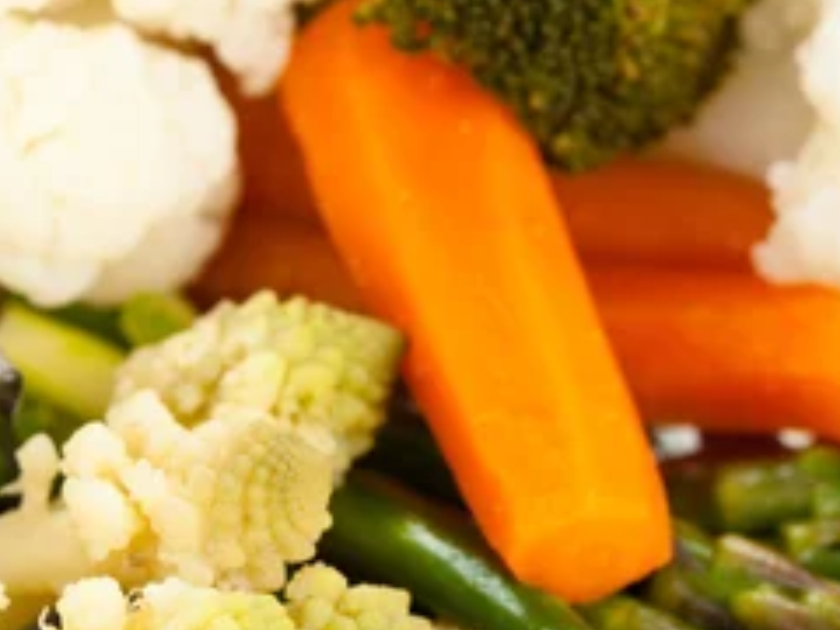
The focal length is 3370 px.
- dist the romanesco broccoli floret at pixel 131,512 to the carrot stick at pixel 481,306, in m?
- 0.048 m
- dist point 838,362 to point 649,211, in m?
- 0.030 m
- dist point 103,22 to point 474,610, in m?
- 0.083 m
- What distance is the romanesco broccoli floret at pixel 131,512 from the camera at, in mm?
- 354 mm
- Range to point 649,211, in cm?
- 40.3 cm
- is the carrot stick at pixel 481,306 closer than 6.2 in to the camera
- no
